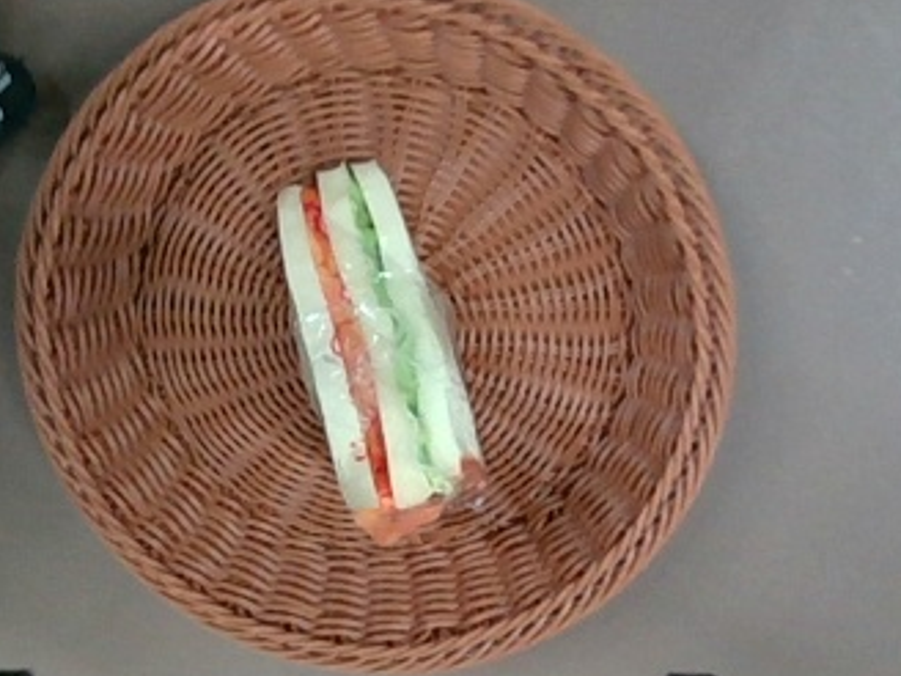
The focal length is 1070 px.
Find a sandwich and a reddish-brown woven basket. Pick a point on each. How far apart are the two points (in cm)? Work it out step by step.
Sandwich: at (369, 361), depth ≈ 38.8 cm
Reddish-brown woven basket: at (649, 196), depth ≈ 41.2 cm
Difference in the image plane ≈ 12.4 cm
Depth difference = 41.2 − 38.8 = 2.4 cm
Straight-line distance = √(difference in the image plane² + depth difference²) = √(12.4² + 2.4²) = 12.6 cm
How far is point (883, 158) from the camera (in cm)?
44.7
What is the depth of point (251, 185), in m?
0.457
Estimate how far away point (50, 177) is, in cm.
42.5
